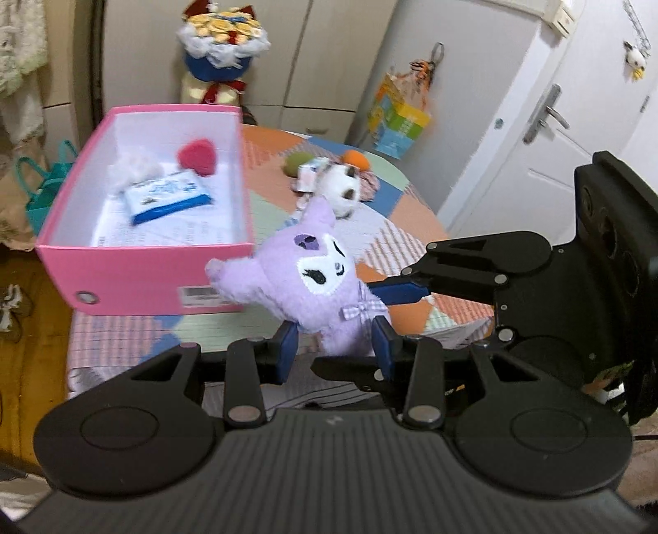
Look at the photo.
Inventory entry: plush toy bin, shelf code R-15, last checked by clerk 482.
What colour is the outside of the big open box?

Pink.

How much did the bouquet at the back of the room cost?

The photo can't tell me that.

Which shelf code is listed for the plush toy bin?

R-15.

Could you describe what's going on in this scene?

A black gripper is holding a purple plush toy above a table covered with a patchwork-patterned cloth. An open box with a few things inside stands on the left, and more soft toys lie further back. Behind the table are pale cabinets, a bouquet, a hanging bag and a white door.

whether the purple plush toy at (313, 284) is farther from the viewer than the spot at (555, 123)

No.

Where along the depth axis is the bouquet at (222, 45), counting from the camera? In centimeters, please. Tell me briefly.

Around 61.1 centimetres.

